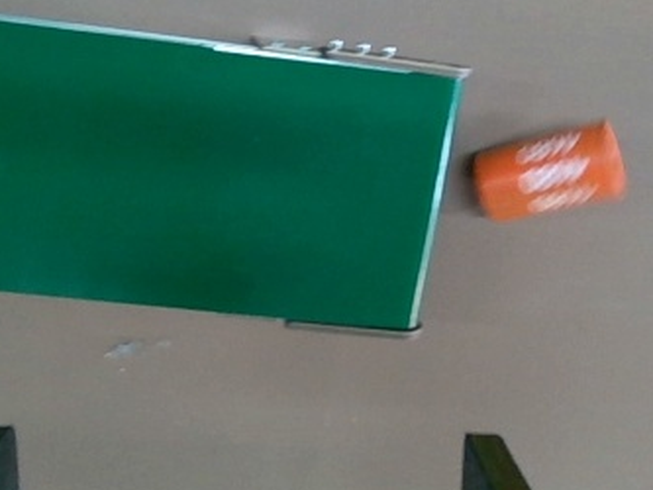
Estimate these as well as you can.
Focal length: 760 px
1. How far into the scene is the spot at (202, 357), counting from the camera? Answer in a sentence.
It's roughly 0.524 m from the lens.
2. am i right that the spot at (144, 183) is further from camera than the spot at (348, 475)
Nope
3. Quick sanity check: the spot at (273, 336) more than 0.9 m out from the camera?
Nope
